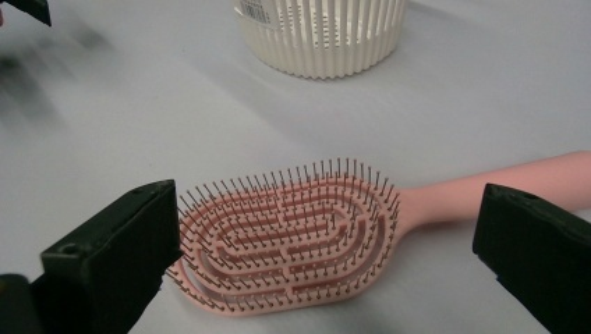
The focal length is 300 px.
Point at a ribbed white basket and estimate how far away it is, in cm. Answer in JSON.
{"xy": [318, 38], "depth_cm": 21.0}
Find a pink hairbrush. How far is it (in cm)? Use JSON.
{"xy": [292, 233], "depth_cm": 16.2}
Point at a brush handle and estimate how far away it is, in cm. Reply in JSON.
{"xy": [555, 177], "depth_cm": 15.1}
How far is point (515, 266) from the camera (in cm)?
7.5
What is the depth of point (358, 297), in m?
0.150
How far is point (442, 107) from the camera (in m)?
0.212
